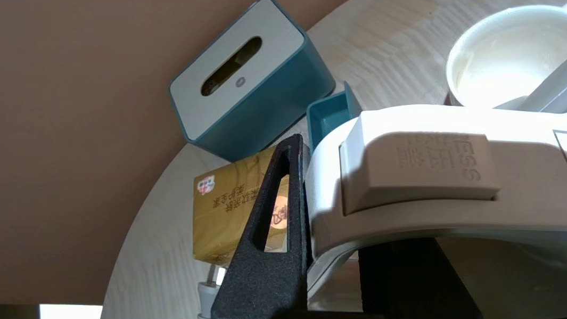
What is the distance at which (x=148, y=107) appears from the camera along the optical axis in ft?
1.510

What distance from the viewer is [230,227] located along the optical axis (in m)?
0.345

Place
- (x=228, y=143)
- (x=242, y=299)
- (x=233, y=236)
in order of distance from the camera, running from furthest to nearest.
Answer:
1. (x=228, y=143)
2. (x=233, y=236)
3. (x=242, y=299)

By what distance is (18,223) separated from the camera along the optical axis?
1.602 ft

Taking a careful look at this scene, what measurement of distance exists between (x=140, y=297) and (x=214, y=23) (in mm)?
374

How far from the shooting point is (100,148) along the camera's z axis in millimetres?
469

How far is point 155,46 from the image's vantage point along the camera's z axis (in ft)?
1.350

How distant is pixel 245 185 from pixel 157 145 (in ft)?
0.707

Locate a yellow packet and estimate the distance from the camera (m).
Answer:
[223, 209], 0.358 m

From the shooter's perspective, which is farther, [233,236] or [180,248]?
[180,248]

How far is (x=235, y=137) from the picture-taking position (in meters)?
0.397

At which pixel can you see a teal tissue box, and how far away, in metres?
(247,77), 0.373 metres

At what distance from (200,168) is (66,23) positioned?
0.231 metres

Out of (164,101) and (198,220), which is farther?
(164,101)

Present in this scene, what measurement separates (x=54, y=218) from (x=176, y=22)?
335mm

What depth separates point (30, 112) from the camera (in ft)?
1.300

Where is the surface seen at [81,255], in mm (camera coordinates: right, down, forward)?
(-336, 161, 586)

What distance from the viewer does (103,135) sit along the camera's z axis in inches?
18.04

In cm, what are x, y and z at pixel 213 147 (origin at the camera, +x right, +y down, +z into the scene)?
(-7.8, -1.3, 39.4)
